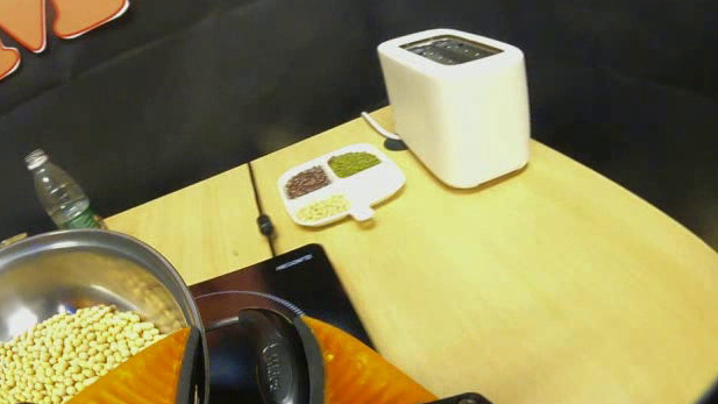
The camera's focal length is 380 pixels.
1. If you measured straight from pixel (438, 80) to pixel (54, 212) with a ruler, what would you get? I need it in cm.
~51.0 cm.
2. Would you say pixel (485, 132) lies more than 19 cm from where the camera is?
Yep.
3. Give a pixel on the cooktop, and its distance along the optical axis in cm.
(298, 273), 32.1 cm
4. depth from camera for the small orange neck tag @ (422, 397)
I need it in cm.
I can't see the small orange neck tag here.
